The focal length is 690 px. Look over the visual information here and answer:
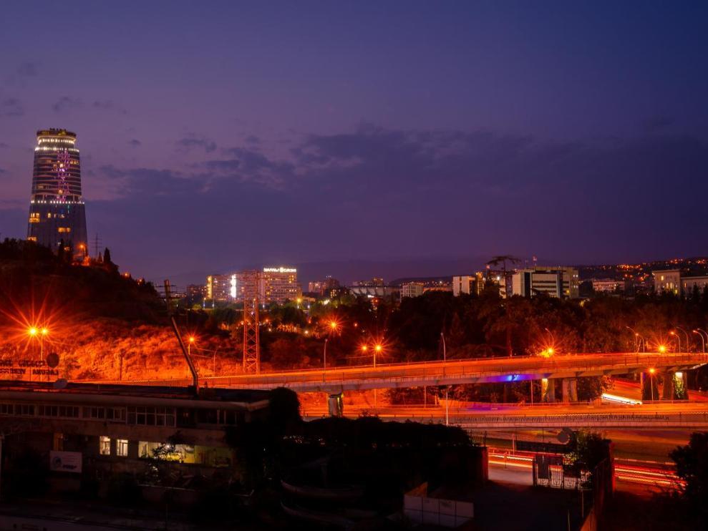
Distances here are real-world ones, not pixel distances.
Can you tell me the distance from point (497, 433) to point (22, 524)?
1280 inches

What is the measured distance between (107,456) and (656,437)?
126 ft

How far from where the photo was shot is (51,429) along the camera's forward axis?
39602 mm

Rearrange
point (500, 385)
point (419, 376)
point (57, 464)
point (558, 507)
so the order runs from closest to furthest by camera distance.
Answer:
point (558, 507)
point (57, 464)
point (419, 376)
point (500, 385)

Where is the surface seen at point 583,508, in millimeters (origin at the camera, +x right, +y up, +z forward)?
(9496, -10065, 29057)

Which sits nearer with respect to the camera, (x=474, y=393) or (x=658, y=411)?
(x=658, y=411)

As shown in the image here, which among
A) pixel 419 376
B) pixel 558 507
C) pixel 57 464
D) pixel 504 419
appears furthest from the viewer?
pixel 419 376

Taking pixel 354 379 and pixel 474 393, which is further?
pixel 474 393

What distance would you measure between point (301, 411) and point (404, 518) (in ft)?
94.0

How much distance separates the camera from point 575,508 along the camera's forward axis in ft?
99.3

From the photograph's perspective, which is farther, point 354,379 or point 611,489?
point 354,379

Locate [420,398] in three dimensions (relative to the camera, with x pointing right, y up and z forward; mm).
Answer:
(6761, -13550, 71005)

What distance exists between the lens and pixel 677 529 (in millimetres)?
29803

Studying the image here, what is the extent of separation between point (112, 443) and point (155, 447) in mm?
2789

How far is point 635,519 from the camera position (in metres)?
31.7

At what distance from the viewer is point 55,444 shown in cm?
3964

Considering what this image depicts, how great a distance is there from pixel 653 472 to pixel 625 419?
193 inches

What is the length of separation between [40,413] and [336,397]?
2332 centimetres

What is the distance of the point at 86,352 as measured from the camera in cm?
7835

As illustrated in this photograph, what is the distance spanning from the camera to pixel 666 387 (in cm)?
6757

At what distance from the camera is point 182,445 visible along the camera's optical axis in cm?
3777

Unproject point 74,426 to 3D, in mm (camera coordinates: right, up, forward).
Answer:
(-16044, -9247, 39400)

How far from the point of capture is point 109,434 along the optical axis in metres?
38.9
